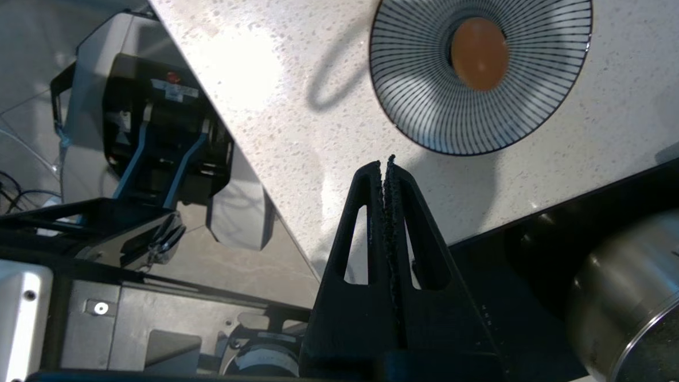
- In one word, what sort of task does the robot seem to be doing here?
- Cooking
- Q: distance between the striped plate at [431, 101] and point [284, 91], in cm?
- 13.5 cm
- Of the two, the brown egg at [479, 53] and the speckled white counter at [276, 84], which one is farther back?
- the speckled white counter
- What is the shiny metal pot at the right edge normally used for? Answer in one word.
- Cooking
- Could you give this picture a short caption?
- Robot gripper above a kitchen counter
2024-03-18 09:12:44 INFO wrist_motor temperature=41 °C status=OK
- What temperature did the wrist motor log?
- 41 °C
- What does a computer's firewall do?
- Filters network traffic
